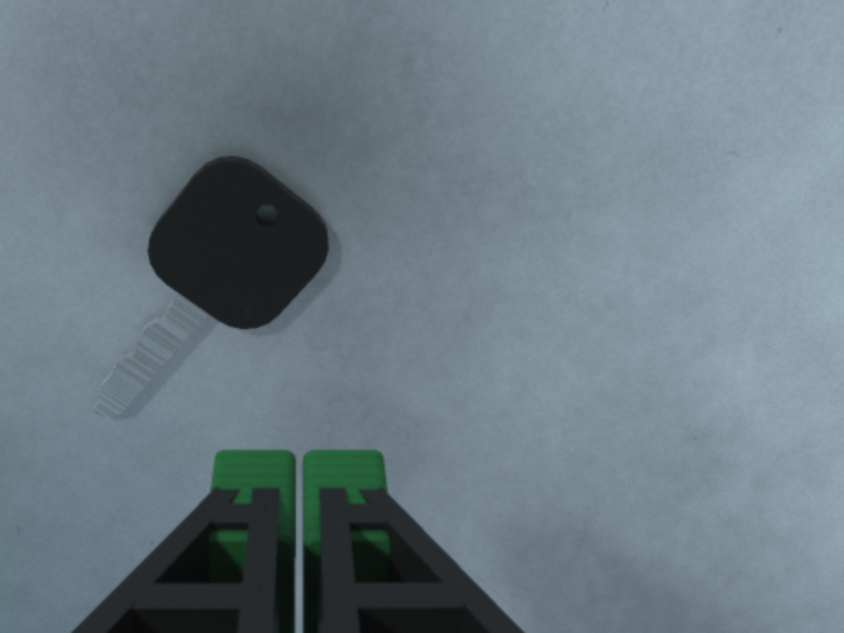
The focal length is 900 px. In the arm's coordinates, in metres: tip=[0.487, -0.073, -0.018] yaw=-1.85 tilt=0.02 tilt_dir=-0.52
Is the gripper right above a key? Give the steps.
Key: pixel (221, 265)
Spot straight below the gripper: (298, 294)
Gap right in the image ≈ -0.014 m
Gap up in the image ≈ 0.008 m
Image right, in the arm's axes = (cos(yaw), sin(yaw)) = (cos(-1.85), sin(-1.85)) = (-0.276, -0.961)
Image up, in the arm's axes = (-sin(yaw), cos(yaw)) = (0.961, -0.276)
Move = gap right × image right + gap up × image up = -0.014 × (-0.276, -0.961) + 0.008 × (0.961, -0.276) = (0.012, 0.011) m
Target = tip + move = (0.487, -0.073) + (0.012, 0.011) = (0.499, -0.062) m
Length of the move = √(0.012² + 0.011²) = 0.016 m
Lined up (within 0.02 m)? 0.016 < 0.02, so yes
